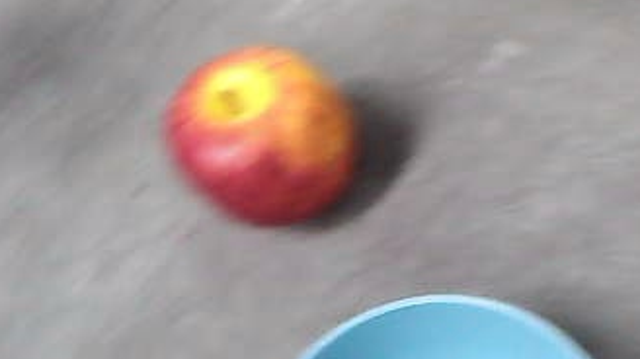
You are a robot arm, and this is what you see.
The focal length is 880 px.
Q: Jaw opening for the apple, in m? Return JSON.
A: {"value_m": 0.08}
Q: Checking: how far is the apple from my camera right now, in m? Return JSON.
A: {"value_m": 0.34}
